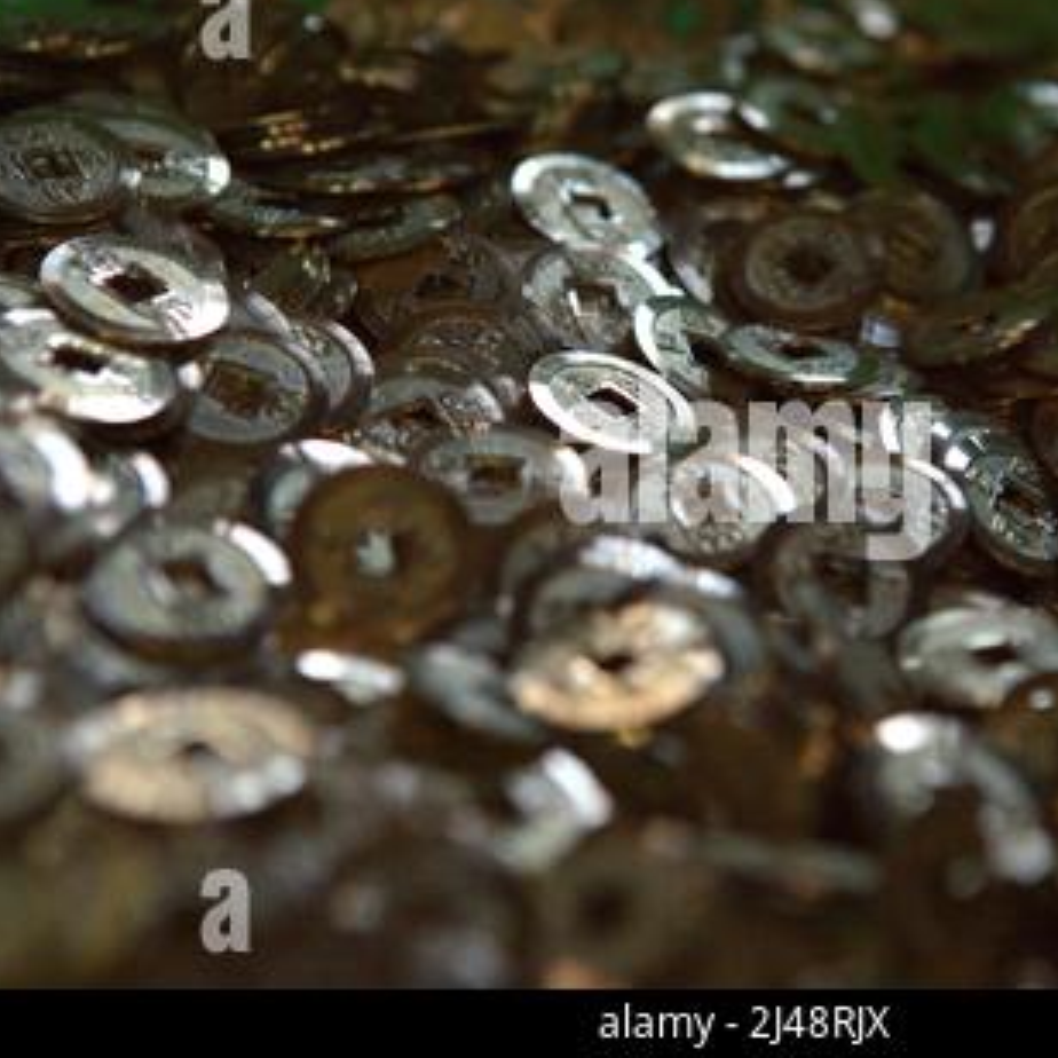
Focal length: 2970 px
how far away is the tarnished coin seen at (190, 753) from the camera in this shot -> 30.9 centimetres
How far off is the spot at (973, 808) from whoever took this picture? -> 30.9 centimetres
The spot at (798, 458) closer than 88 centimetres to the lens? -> yes
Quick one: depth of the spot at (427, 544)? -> 34.7 centimetres
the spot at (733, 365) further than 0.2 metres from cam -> yes
